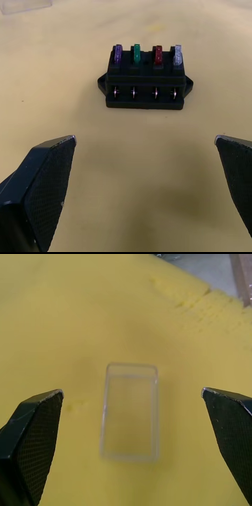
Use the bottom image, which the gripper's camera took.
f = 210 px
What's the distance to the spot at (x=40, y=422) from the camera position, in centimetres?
7.0 centimetres
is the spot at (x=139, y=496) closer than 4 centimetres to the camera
no
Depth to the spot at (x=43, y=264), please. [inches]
7.4 inches
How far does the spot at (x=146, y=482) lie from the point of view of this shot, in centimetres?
10.3 centimetres
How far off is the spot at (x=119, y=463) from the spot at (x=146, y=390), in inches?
1.9 inches
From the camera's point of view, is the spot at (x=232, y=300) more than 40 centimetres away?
no
